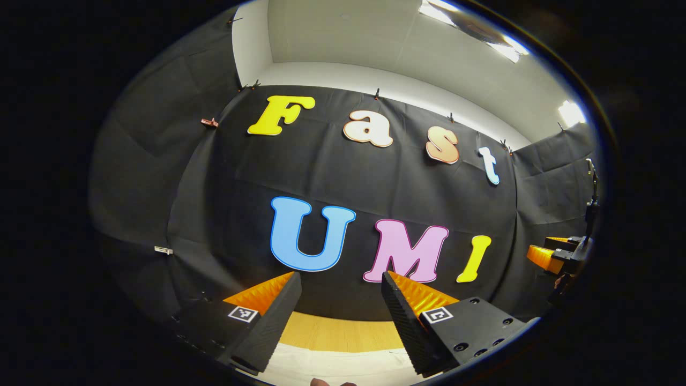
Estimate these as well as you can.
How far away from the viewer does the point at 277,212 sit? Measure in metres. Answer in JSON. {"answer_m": 0.632}
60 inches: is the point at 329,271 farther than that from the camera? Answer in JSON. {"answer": false}
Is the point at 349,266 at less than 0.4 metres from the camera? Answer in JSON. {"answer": false}
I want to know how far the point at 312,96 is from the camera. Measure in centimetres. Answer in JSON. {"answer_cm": 66.4}
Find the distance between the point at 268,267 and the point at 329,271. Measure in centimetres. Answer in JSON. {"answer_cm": 27.3}
